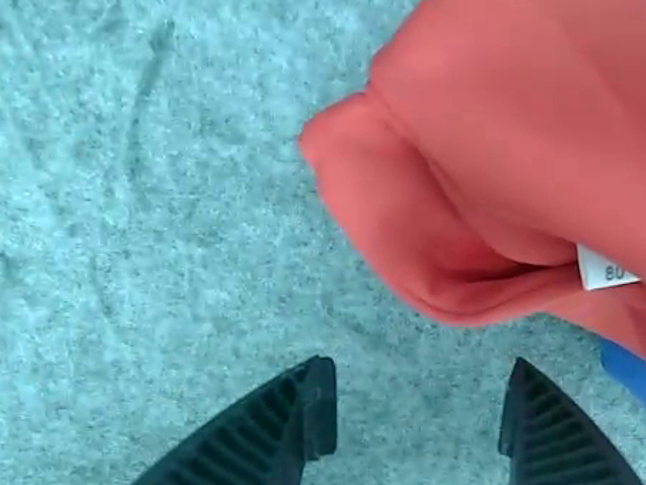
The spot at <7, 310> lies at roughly 0.21 meters from the camera.
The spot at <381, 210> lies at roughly 0.15 meters from the camera.
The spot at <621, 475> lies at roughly 0.09 meters from the camera.
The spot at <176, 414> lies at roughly 0.22 meters from the camera.
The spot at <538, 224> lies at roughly 0.13 meters from the camera.
